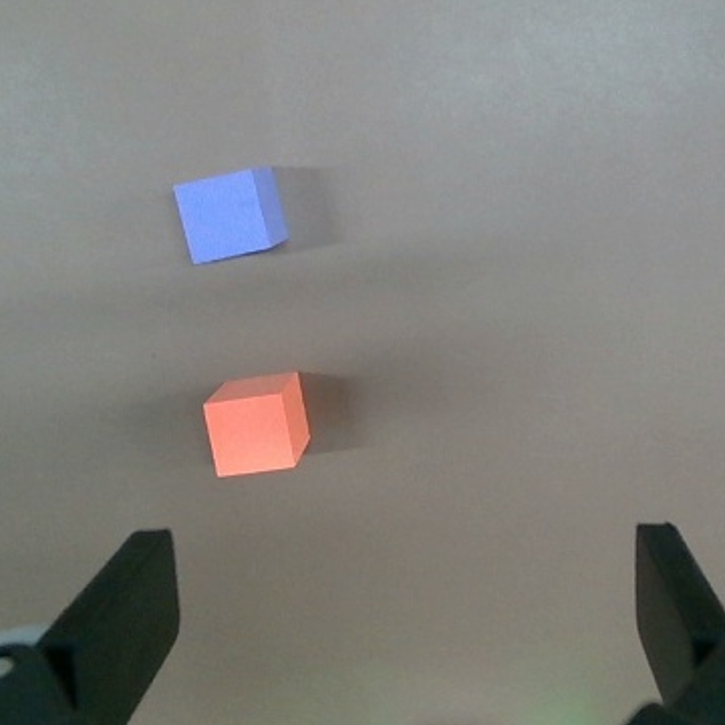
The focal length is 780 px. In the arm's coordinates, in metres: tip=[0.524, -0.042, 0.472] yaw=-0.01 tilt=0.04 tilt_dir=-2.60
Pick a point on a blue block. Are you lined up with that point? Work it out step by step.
Blue block: pixel (232, 212)
Spot straight below the gripper: (459, 247)
Error right in the picture ≈ -0.164 m
Error up in the picture ≈ 0.035 m
Picture right, in the arm's axes = (cos(yaw), sin(yaw)) = (cos(-0.01), sin(-0.01)) = (1.000, -0.010)
Picture up, in the arm's axes = (-sin(yaw), cos(yaw)) = (0.010, 1.000)
Move = error right × picture right + error up × picture up = -0.164 × (1.000, -0.010) + 0.035 × (0.010, 1.000) = (-0.164, 0.037) m
Target = tip + move = (0.524, -0.042) + (-0.164, 0.037) = (0.360, -0.005) m
Distance to move = √((-0.164)² + 0.037²) = 0.168 m
Lined up (within 0.02 m)? 0.168 ≥ 0.02, so no
